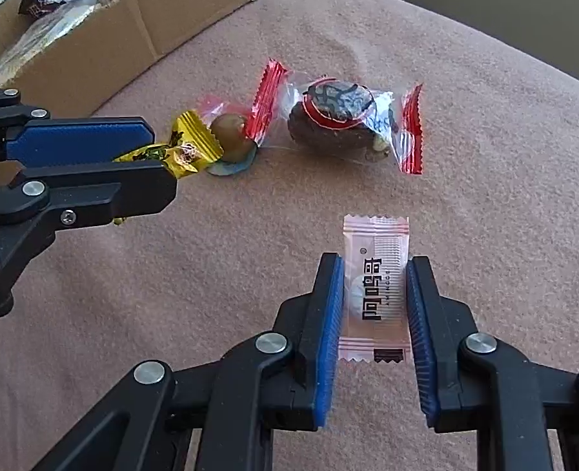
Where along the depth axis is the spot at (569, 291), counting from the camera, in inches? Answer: About 5.5 in from the camera.
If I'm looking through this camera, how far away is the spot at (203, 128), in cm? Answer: 14.1 cm, roughly.
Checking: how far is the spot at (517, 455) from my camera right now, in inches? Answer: Looks like 1.9 in.
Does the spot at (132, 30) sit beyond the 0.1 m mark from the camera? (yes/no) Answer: Yes
